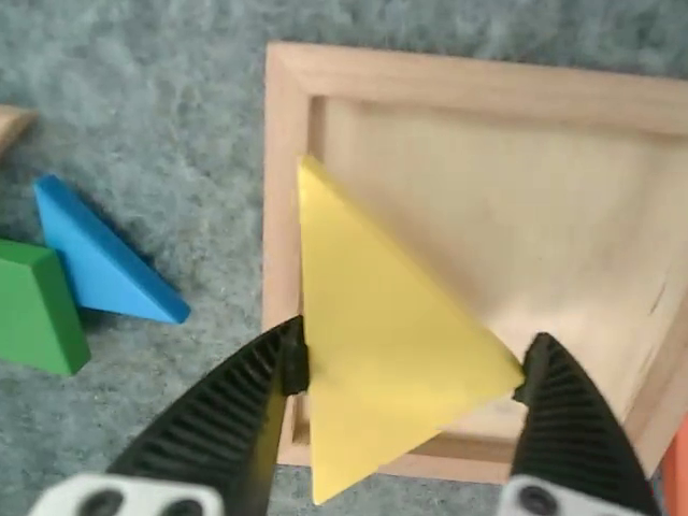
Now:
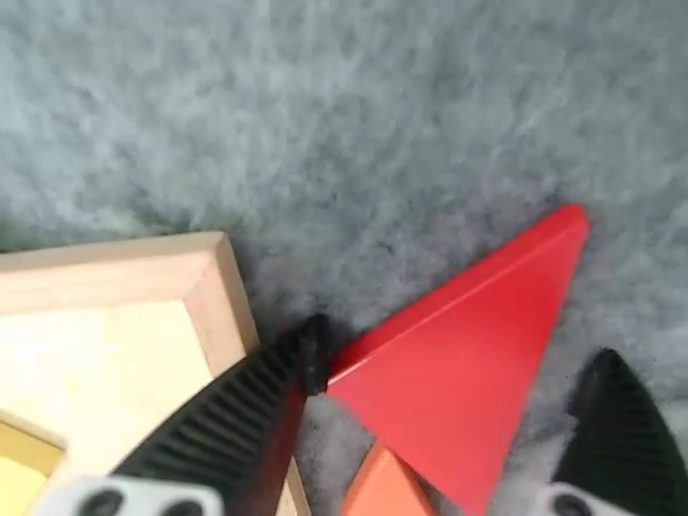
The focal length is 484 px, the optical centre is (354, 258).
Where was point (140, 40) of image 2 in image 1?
out of view
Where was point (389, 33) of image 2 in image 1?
out of view
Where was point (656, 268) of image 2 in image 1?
out of view
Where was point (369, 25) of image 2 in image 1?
out of view
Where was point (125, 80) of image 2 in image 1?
out of view
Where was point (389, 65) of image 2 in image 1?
out of view
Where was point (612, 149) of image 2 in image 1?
out of view
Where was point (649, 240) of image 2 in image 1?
out of view
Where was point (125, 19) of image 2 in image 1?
out of view
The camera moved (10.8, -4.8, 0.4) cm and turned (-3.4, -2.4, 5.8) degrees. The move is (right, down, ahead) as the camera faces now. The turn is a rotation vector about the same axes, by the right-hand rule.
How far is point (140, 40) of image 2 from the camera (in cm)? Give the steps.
Match in image 1: out of view, so can't triangulate
Depth ≈ 8.5 cm
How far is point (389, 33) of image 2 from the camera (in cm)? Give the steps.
Match in image 1: out of view, so can't triangulate
Depth ≈ 8.4 cm
